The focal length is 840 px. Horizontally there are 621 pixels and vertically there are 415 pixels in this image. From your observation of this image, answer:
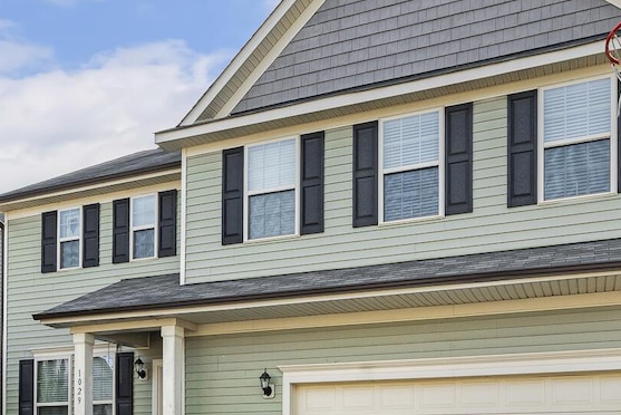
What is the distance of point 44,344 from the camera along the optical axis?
1543 cm

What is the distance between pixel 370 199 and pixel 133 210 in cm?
499

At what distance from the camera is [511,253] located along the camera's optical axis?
9.94 meters

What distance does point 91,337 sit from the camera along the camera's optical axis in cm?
1260

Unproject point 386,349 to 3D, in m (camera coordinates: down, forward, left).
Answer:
(1.83, 10.74, -0.97)

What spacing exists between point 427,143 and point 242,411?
446 cm

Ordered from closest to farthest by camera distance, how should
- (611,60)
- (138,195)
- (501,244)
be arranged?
1. (611,60)
2. (501,244)
3. (138,195)

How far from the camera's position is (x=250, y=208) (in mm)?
12273

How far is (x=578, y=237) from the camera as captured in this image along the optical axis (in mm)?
9636

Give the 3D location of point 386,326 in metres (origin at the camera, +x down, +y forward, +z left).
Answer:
(1.53, 10.77, -0.97)

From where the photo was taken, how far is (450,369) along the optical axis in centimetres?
1022

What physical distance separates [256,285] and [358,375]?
73.4 inches

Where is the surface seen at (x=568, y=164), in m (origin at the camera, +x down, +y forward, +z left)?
(-0.52, 9.88, -3.08)

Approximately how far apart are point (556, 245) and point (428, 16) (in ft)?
12.6

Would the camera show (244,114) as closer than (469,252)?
No

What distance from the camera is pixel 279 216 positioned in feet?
39.4

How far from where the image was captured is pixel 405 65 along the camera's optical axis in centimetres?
1162

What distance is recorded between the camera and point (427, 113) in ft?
36.0

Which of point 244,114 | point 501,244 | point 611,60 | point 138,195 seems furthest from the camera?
point 138,195

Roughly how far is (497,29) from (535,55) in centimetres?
116

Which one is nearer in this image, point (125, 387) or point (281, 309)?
point (281, 309)

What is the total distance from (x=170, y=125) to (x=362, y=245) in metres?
3.78

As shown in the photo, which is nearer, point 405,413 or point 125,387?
point 405,413
